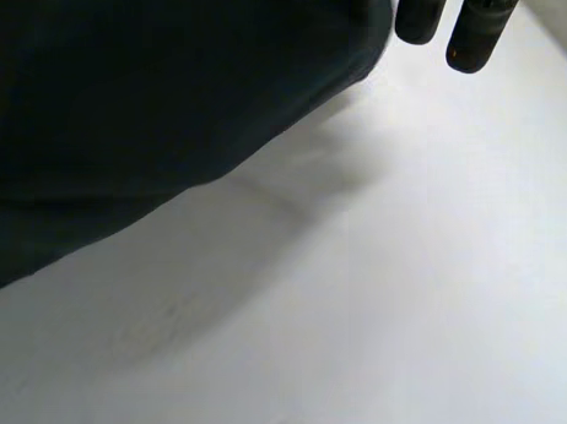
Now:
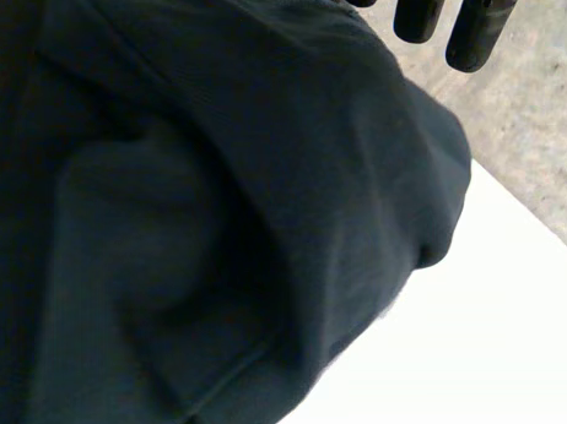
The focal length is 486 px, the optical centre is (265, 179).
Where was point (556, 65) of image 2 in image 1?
out of view
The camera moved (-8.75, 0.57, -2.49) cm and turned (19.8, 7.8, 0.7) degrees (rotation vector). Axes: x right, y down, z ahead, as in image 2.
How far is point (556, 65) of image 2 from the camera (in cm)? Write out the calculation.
Same point in image 1: out of view, so can't triangulate
Depth ≈ 60.6 cm
